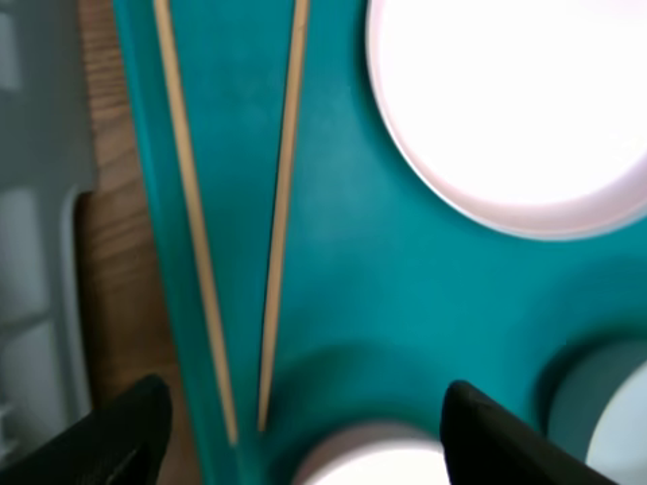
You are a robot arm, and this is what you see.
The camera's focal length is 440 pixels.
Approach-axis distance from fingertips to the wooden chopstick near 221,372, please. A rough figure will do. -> Around 104mm.
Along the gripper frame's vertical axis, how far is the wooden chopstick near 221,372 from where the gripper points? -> Down: 88mm.
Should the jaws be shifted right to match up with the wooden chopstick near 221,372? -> No.
